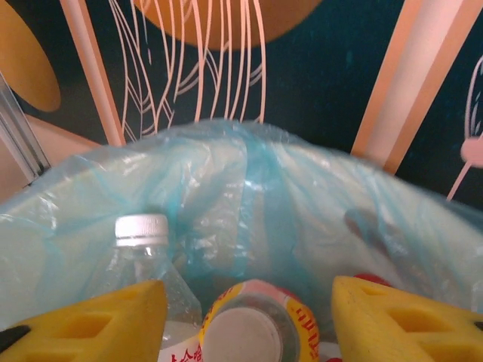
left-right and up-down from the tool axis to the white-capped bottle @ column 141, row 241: Left 6.2 cm, down 3.8 cm
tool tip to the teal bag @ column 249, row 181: 10.4 cm
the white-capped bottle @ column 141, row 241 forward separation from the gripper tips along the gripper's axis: 7.6 cm
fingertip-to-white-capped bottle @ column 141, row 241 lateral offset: Left 6.2 cm
